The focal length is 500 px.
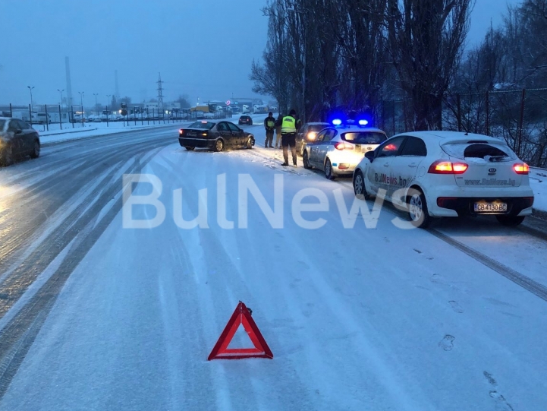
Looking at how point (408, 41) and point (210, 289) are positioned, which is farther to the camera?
point (408, 41)

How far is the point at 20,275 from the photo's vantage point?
18.8 feet

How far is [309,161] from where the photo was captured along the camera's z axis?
16035 millimetres

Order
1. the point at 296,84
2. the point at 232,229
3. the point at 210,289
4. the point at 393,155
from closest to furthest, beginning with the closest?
1. the point at 210,289
2. the point at 232,229
3. the point at 393,155
4. the point at 296,84

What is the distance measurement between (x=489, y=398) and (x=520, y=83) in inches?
1193

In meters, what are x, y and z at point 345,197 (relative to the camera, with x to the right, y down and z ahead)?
(1.61, -0.17, 11.24)

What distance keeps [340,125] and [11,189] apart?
10.0 metres

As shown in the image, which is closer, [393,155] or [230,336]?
[230,336]

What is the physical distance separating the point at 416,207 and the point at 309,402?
5.64m

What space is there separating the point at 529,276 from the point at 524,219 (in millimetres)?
3380

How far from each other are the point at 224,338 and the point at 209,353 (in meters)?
0.22

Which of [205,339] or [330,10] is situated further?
[330,10]

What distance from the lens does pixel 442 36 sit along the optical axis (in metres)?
16.2

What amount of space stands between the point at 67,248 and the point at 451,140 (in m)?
5.98

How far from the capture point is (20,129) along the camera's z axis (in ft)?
56.9

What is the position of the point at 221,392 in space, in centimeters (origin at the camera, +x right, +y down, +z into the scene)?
(-35, 126, 342)

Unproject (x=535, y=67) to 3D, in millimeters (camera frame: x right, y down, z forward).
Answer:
(9062, -4781, 17423)

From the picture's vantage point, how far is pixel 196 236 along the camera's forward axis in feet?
24.6

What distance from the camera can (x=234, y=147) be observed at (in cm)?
2404

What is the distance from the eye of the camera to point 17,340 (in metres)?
4.13

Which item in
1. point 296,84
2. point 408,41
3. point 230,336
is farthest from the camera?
point 296,84

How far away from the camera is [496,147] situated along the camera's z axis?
7.88m

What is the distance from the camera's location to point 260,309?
188 inches
